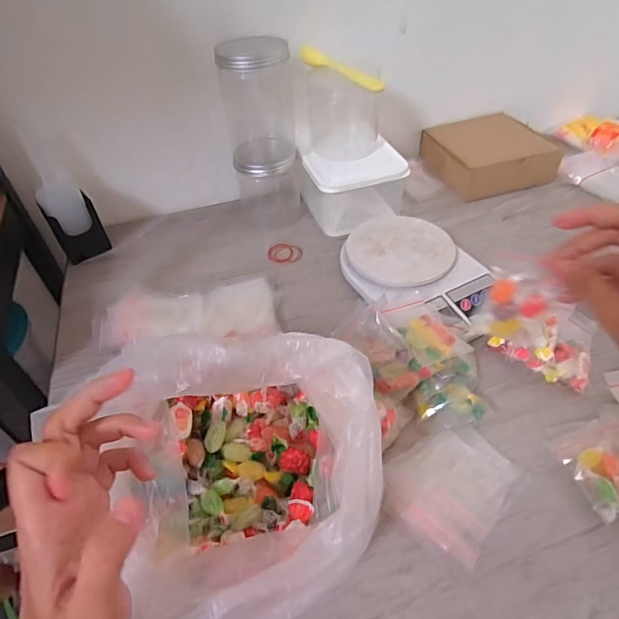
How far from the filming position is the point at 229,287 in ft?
1.792

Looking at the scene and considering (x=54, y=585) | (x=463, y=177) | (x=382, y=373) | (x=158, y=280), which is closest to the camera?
(x=54, y=585)

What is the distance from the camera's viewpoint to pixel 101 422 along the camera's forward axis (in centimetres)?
22.3

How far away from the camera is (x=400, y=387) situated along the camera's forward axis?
411 millimetres

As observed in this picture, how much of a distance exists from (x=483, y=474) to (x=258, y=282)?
0.324 m

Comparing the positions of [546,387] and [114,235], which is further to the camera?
[114,235]

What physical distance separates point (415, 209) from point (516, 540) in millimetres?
482

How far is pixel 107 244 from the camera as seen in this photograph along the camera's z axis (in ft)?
2.147

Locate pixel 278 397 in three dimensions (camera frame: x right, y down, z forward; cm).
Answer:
(-2.7, 7.8, 38.9)

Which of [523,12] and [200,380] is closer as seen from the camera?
[200,380]

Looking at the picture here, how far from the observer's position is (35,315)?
0.701m

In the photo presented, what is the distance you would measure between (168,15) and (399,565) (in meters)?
0.714

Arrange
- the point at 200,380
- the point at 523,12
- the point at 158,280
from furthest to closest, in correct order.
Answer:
the point at 523,12
the point at 158,280
the point at 200,380

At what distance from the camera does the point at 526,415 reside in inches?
16.72

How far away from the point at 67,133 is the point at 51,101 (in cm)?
4.2

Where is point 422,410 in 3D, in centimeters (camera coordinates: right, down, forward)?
(11.0, 9.8, 43.1)

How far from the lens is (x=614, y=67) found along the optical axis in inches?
37.15

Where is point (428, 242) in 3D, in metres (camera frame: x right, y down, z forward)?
(0.151, -0.085, 0.565)

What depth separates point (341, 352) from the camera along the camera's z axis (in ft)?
1.069

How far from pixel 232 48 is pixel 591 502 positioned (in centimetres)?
58.4

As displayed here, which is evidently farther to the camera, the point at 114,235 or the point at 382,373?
the point at 114,235

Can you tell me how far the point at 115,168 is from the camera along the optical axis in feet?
2.200

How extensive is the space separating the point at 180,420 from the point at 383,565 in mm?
199
